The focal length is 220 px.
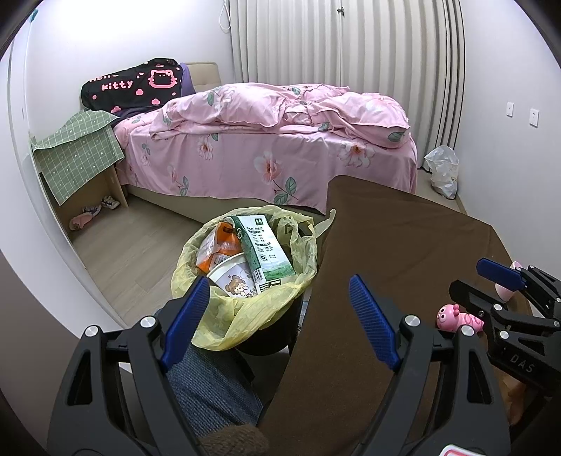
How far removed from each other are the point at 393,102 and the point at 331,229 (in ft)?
4.01

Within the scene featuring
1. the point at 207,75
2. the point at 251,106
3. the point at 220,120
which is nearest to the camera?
the point at 251,106

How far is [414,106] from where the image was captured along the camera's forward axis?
1617 millimetres

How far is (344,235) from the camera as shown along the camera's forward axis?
0.35 meters

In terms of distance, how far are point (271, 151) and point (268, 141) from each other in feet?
0.11

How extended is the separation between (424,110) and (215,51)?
96.98 inches

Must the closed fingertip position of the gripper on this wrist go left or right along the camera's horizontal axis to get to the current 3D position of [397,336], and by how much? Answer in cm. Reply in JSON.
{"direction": "right", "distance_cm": 4.5}

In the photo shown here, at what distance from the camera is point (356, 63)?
5.418 feet

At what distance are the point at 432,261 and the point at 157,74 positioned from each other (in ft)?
7.32

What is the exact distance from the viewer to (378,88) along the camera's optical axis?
67.53 inches

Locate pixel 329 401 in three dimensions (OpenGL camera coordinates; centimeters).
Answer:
(5.0, -17.4, -15.4)

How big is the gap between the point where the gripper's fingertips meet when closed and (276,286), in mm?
154

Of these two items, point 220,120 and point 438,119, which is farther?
point 438,119

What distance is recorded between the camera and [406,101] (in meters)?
1.65

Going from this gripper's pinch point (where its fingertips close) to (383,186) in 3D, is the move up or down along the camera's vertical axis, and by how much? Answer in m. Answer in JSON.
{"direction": "up", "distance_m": 0.131}

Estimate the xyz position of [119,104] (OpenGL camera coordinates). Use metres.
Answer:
(-1.253, 0.945, -1.157)

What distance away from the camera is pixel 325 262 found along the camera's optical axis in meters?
0.30

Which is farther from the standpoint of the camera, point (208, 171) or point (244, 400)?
point (208, 171)

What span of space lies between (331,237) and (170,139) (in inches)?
36.29

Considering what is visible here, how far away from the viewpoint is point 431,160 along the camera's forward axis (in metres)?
1.48

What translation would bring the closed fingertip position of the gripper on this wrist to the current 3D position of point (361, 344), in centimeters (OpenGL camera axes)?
(9.4, -10.1, -7.2)

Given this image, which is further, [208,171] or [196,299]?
[208,171]

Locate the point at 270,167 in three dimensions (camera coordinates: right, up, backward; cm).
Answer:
(-2.7, 19.6, -73.5)

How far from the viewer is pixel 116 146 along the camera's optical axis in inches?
42.33

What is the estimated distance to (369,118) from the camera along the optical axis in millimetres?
512

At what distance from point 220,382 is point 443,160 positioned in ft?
6.83

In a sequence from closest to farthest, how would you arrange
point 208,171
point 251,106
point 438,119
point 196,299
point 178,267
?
1. point 196,299
2. point 178,267
3. point 251,106
4. point 208,171
5. point 438,119
